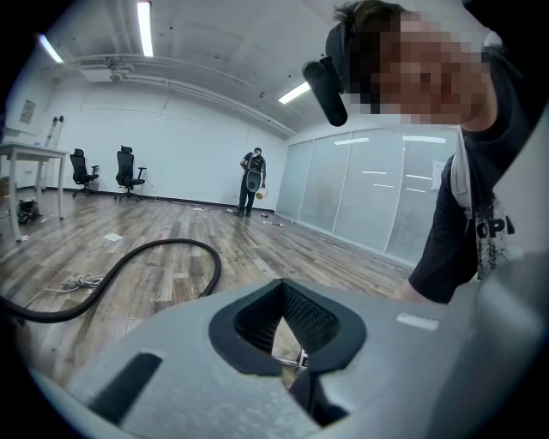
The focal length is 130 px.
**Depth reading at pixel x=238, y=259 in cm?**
approximately 99 centimetres

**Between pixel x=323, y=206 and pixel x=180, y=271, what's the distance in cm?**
approximately 284 centimetres

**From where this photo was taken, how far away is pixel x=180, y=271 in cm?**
approximately 65 centimetres

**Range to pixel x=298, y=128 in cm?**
approximately 364 centimetres

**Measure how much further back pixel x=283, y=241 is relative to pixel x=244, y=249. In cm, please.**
approximately 48 centimetres

